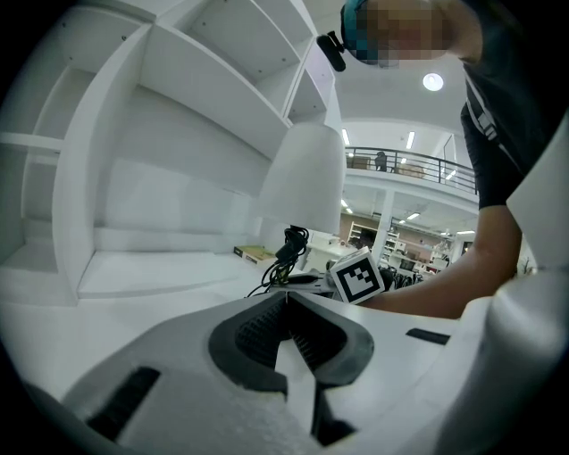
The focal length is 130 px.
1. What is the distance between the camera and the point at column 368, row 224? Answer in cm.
464
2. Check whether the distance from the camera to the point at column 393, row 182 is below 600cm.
yes
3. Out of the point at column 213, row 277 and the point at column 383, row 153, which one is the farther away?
point at column 383, row 153
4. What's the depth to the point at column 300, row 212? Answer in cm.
18
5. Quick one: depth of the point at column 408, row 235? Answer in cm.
383
